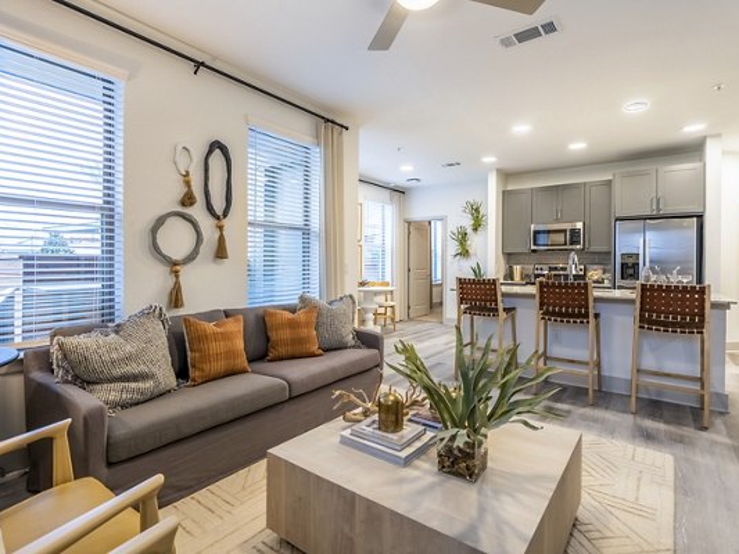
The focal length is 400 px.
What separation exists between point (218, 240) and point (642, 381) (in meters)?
3.64

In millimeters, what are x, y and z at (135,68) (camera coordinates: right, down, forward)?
(-1566, -1395, 2694)

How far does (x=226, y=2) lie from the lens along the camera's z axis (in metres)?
2.45

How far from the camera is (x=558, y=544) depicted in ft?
4.89

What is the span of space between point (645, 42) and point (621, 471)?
2.83 m

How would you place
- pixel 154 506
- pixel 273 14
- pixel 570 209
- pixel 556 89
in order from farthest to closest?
pixel 570 209, pixel 556 89, pixel 273 14, pixel 154 506

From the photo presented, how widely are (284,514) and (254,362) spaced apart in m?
1.50

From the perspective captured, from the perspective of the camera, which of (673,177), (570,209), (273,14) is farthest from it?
(570,209)

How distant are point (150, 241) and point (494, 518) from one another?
263cm

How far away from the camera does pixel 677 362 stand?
338 cm

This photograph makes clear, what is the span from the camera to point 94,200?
2570 millimetres

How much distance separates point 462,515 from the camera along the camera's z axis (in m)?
1.24

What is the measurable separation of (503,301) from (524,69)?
7.26 ft

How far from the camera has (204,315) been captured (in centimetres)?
280

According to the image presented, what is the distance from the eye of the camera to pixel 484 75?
131 inches

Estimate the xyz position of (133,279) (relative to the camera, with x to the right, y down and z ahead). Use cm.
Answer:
(-158, 1, 270)

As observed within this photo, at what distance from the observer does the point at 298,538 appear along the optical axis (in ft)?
5.15

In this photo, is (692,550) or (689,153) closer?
(692,550)

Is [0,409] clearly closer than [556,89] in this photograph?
Yes

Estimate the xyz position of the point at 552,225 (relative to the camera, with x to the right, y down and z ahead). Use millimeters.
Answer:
(2811, -799, 6179)

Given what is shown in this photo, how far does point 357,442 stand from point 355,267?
118 inches

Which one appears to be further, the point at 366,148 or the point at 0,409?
the point at 366,148

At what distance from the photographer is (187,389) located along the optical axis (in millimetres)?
2322
